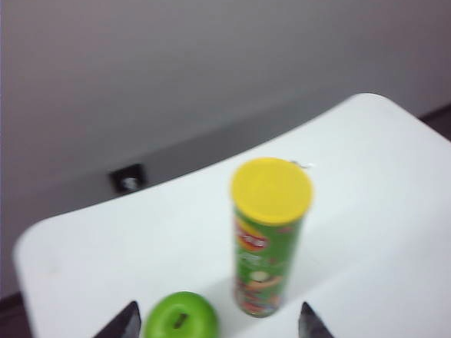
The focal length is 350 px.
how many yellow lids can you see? There is one yellow lid.
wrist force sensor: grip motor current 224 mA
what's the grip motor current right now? The grip motor current is 224 mA.
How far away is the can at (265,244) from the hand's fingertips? 19.1 cm
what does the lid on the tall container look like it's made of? probably plastic
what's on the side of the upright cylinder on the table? colourful printed graphics on green
